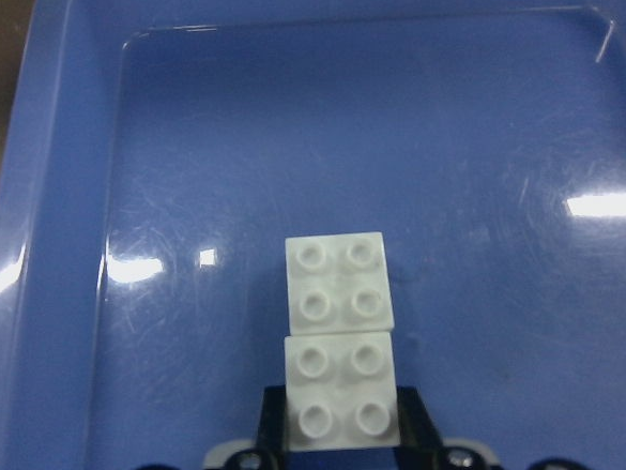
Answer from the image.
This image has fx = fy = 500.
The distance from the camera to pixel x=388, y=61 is 21.7 cm.
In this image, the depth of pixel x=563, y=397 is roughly 16.4 cm.
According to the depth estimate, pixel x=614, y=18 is 22.3 cm from the camera.
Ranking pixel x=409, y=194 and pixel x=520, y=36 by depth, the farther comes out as pixel x=520, y=36.
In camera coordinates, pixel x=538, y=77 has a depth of 21.4 cm.
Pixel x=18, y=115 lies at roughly 16.6 cm from the camera.
